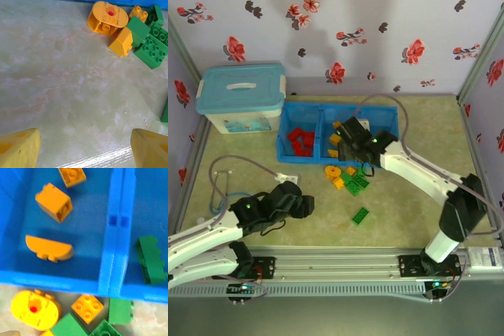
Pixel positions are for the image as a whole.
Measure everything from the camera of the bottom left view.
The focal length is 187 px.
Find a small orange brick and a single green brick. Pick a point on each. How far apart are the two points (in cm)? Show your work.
Small orange brick: at (87, 308), depth: about 24.4 cm
Single green brick: at (151, 259), depth: about 23.7 cm
Offset across the image: about 10.4 cm
Depth offset = 24.4 - 23.7 = 0.7 cm
Distance = sqrt(offset across the image^2 + depth offset^2) = sqrt(10.4^2 + 0.7^2) = 10.4 cm
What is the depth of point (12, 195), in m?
0.250
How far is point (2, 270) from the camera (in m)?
0.221
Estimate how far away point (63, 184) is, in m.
0.293
